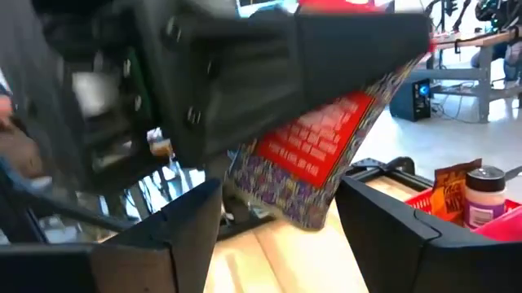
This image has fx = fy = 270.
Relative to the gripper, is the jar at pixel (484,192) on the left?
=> Nope.
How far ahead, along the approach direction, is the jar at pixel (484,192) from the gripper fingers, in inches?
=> 9 in.
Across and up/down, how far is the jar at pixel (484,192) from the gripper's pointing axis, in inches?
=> Right by 12 in, then down by 5 in.
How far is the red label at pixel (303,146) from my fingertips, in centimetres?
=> 3 cm.
